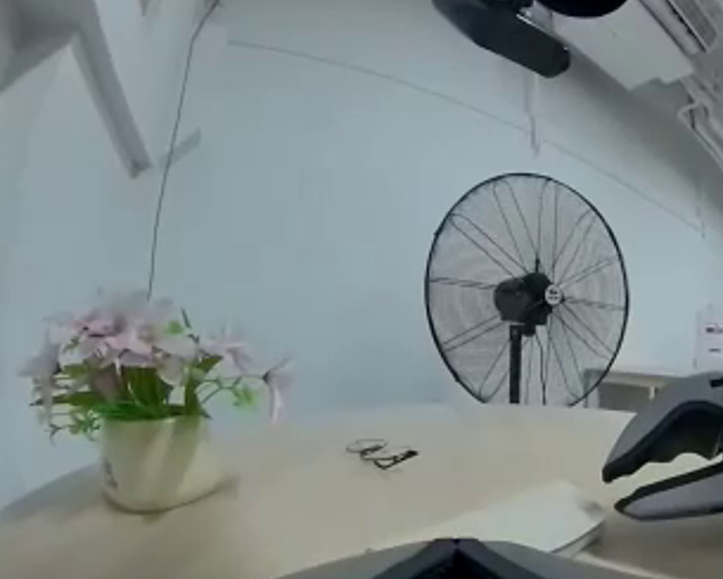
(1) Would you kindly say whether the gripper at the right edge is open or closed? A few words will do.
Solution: It looks slightly open
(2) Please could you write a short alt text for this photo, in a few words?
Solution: Potted flowers and glasses on a table
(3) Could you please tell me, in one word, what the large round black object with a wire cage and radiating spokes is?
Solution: Fan
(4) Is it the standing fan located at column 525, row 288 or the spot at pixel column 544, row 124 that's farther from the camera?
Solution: spot at pixel column 544, row 124
